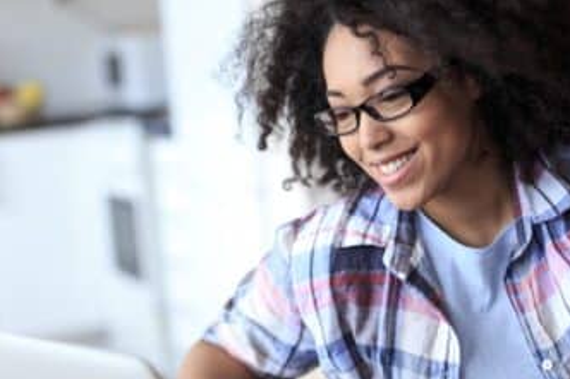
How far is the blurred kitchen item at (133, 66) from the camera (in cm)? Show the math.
Endpoints: (133, 33), (133, 107)
True size ≈ 27.3 cm
Apparent size = 107 - 33 = 74 px
Focal length ≈ 1330 px
Depth = focal length · true size / apparent size = 1330 · 27.3 / 74 = 490.7 cm
